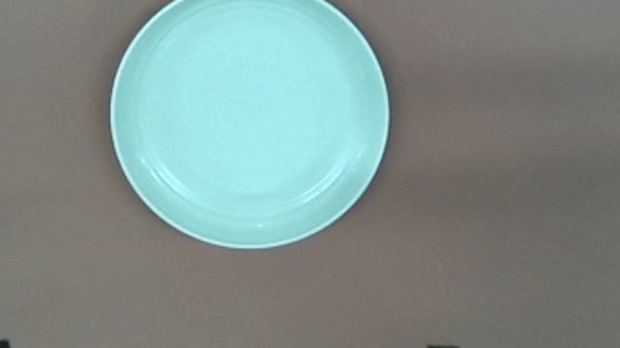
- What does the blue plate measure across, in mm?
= 198
